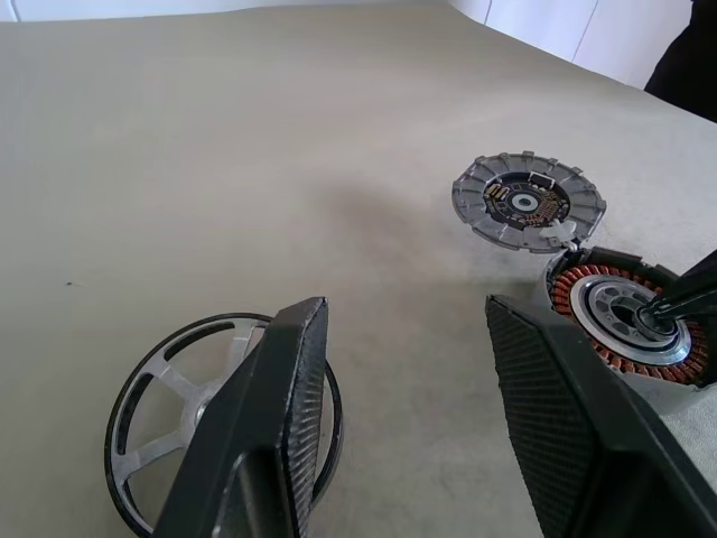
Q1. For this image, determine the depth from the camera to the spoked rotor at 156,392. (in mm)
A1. ~178 mm

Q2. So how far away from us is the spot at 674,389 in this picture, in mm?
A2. ~191 mm

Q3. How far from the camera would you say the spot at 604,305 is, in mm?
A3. ~219 mm

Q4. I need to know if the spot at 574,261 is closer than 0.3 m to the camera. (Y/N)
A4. Y

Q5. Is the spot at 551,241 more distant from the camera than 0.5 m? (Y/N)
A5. N

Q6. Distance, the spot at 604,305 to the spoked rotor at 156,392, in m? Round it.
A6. ~0.21 m

